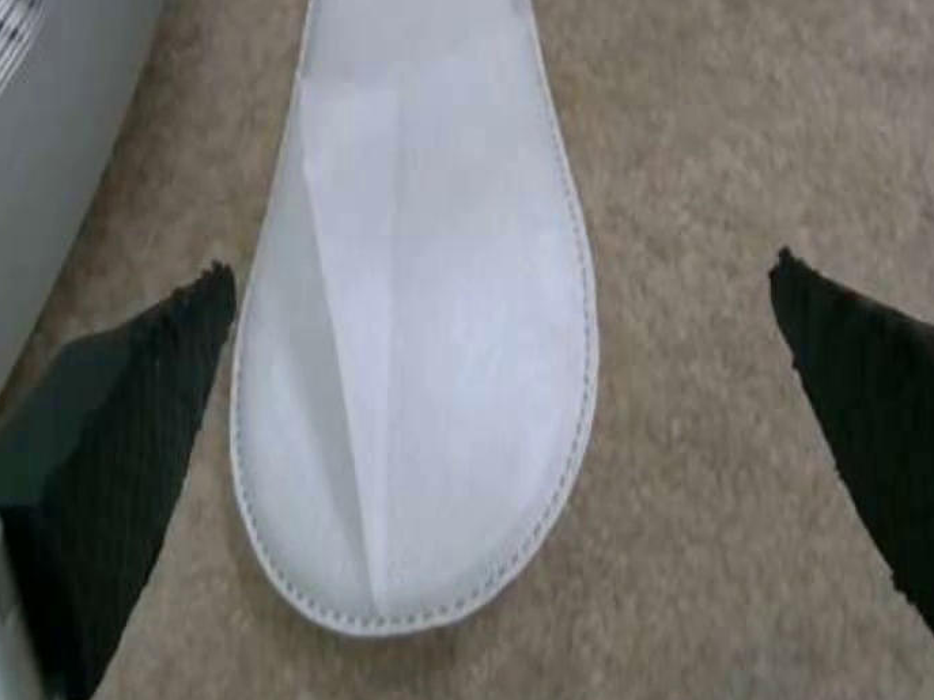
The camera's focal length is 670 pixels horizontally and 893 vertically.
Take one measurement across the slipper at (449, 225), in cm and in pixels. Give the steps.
Actual size ≈ 10.4 cm
Opposite edges: (267, 214), (584, 234)
Apparent size = √((584 - 267)² + (234 - 214)²) = 318 px
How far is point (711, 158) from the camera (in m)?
0.206
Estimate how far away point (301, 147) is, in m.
0.210
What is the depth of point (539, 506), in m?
0.162
